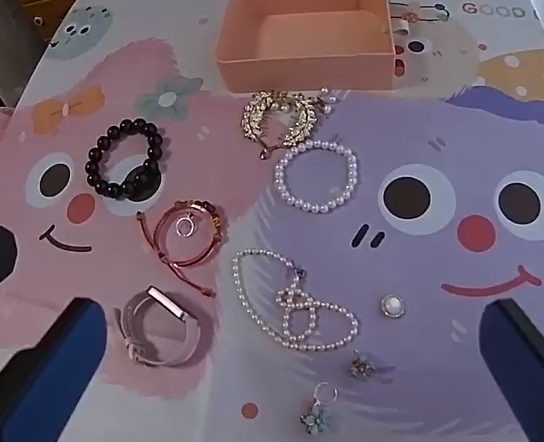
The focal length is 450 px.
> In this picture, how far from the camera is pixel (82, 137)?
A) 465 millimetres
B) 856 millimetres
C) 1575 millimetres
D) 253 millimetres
A)
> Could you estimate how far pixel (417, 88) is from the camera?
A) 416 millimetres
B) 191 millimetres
A)
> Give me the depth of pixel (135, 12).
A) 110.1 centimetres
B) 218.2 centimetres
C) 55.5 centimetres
C)
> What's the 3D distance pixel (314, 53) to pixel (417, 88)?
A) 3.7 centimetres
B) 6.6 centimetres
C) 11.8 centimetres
C)
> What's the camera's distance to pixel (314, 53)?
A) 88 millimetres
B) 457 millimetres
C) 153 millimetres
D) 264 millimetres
B)
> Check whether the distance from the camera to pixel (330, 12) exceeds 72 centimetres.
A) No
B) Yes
A)
